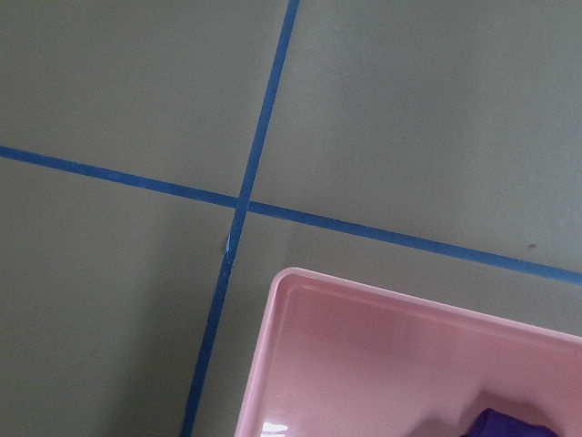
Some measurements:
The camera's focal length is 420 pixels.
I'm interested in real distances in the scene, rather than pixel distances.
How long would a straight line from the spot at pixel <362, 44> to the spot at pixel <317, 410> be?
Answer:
332 millimetres.
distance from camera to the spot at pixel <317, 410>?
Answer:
348 millimetres.
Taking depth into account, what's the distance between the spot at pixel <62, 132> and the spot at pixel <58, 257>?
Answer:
116 millimetres.
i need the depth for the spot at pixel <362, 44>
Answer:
402 millimetres.
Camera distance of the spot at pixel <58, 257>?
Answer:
373 millimetres.
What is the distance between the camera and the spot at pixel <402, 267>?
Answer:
368 millimetres.
